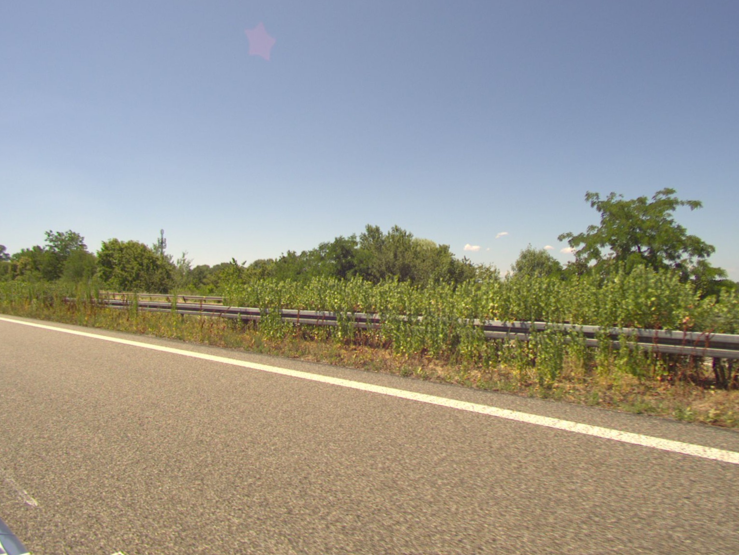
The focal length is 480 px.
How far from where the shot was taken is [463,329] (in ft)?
27.3

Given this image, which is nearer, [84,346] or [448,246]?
[84,346]

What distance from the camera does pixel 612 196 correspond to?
29.5 meters

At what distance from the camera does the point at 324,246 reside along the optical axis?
44.2 metres

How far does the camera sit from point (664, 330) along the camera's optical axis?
640cm

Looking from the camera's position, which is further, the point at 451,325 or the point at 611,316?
the point at 451,325

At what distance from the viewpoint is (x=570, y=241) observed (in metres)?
31.5

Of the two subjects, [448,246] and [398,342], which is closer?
[398,342]

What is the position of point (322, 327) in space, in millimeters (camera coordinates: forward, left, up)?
(11145, 1089, -1118)

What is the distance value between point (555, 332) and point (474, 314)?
144 cm

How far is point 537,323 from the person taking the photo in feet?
24.9

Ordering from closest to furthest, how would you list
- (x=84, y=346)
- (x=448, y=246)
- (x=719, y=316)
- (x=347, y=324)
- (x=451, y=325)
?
(x=719, y=316)
(x=451, y=325)
(x=347, y=324)
(x=84, y=346)
(x=448, y=246)

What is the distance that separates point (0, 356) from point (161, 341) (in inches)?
130

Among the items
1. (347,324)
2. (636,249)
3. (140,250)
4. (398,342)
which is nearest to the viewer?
(398,342)

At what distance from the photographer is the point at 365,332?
1024 centimetres

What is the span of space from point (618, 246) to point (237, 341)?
83.0 feet

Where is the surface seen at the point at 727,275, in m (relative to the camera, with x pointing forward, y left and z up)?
(28.58, -20.98, 0.11)

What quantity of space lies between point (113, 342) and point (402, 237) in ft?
105

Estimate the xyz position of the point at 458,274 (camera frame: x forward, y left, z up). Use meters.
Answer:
(36.24, -6.69, 0.21)

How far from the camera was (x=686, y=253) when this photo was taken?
2640cm

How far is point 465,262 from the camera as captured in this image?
39159 mm

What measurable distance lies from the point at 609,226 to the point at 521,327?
2386cm

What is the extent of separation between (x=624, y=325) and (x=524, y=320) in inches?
65.4
